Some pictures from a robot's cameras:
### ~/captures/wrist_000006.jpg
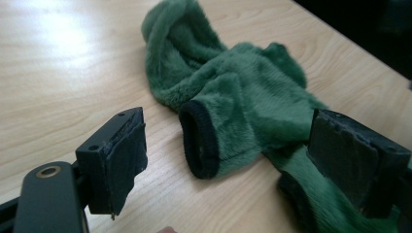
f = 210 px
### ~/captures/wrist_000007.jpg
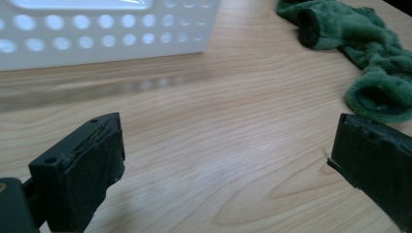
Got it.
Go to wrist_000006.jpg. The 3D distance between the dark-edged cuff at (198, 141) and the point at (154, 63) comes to 3 in.
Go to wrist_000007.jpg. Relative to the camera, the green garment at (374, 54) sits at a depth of 10 in.
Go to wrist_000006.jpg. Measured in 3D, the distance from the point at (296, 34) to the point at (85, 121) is 14 in.
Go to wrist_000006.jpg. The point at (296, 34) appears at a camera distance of 14 in.
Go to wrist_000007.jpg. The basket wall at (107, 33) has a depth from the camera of 6 in.
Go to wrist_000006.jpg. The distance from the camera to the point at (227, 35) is 11 in.
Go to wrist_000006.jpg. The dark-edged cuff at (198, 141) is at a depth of 6 in.
